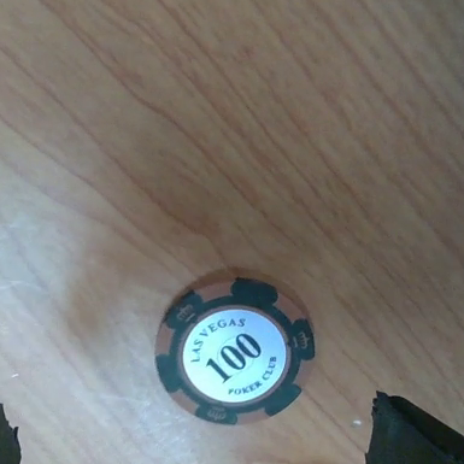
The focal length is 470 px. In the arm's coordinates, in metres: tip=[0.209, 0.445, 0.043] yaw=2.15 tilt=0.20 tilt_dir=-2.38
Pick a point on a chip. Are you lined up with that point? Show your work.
Chip: pixel (235, 340)
Going straight down, the gripper lands at: (193, 362)
Error right in the image ≈ 0.011 m
Error up in the image ≈ 0.006 m
Image right, in the arm's axes = (cos(yaw), sin(yaw)) = (cos(2.15), sin(2.15)) = (-0.547, 0.837)
Image up, in the arm's axes = (-sin(yaw), cos(yaw)) = (-0.837, -0.547)
Move = error right × image right + error up × image up = 0.011 × (-0.547, 0.837) + 0.006 × (-0.837, -0.547) = (-0.011, 0.006) m
Goal = tip + move = (0.209, 0.445) + (-0.011, 0.006) = (0.198, 0.451) m
Distance to move = √((-0.011)² + 0.006²) = 0.013 m
Lined up (within 0.02 m)? 0.013 < 0.02, so yes
